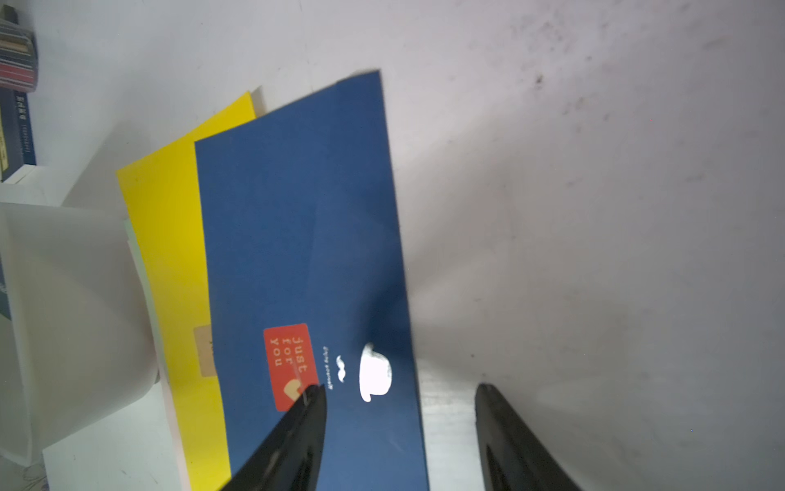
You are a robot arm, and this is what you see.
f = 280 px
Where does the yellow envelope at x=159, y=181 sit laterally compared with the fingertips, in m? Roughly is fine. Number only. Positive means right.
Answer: -0.14
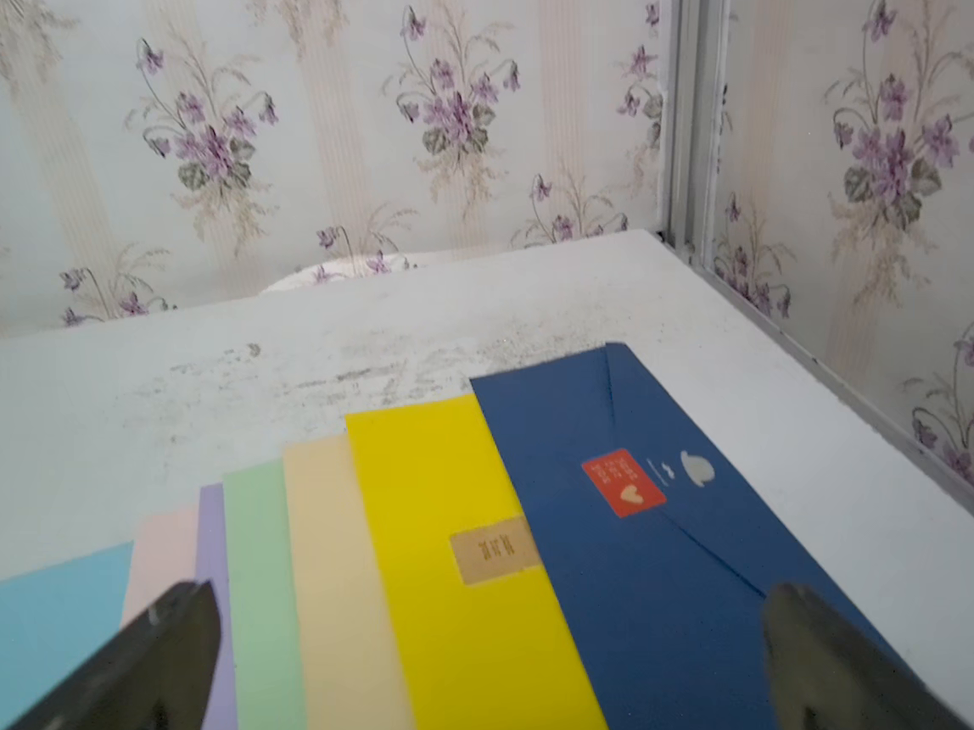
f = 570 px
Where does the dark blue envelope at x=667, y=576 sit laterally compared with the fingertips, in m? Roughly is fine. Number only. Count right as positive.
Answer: 0.08
